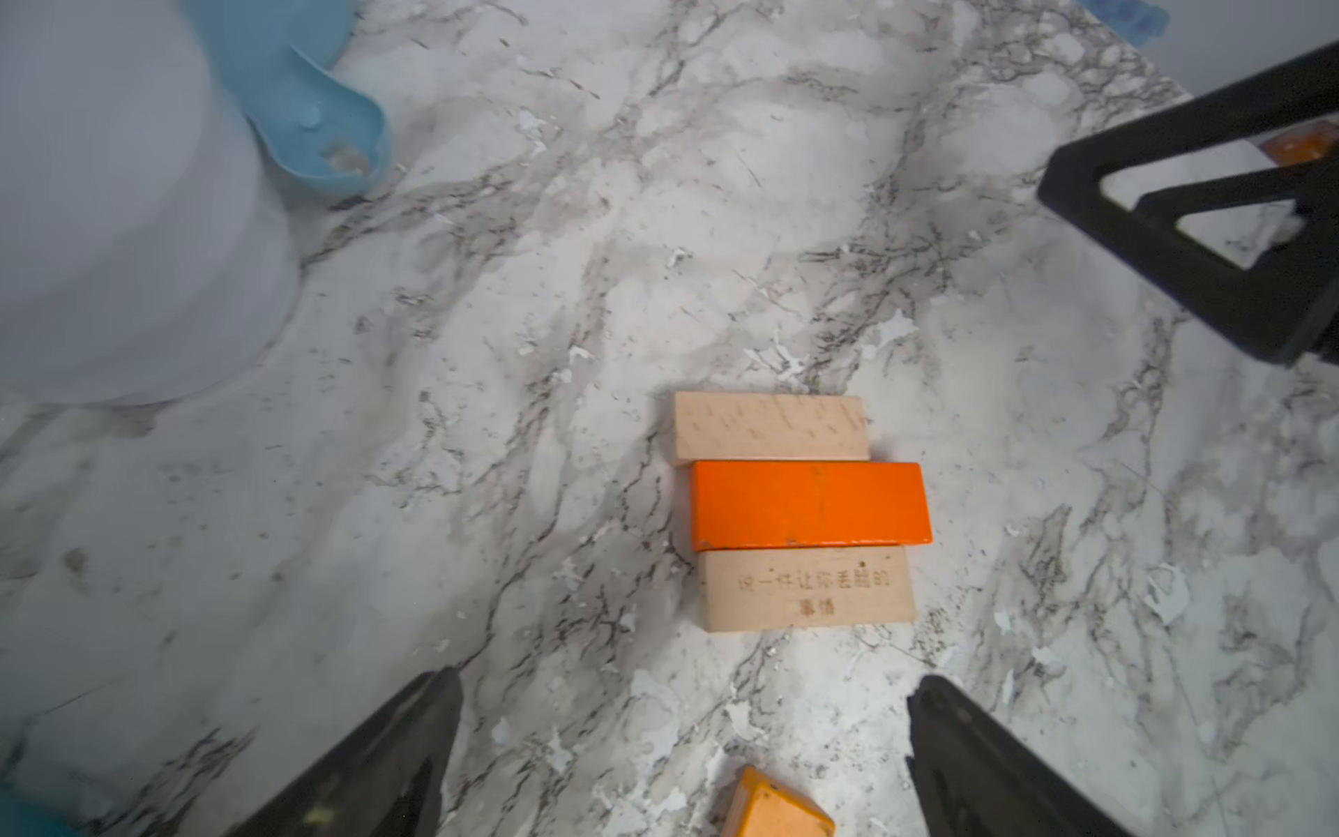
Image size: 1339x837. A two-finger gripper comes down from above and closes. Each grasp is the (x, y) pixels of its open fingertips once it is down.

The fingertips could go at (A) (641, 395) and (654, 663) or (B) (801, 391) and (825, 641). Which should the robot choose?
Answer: B

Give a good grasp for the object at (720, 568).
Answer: [[782, 391], [818, 640]]

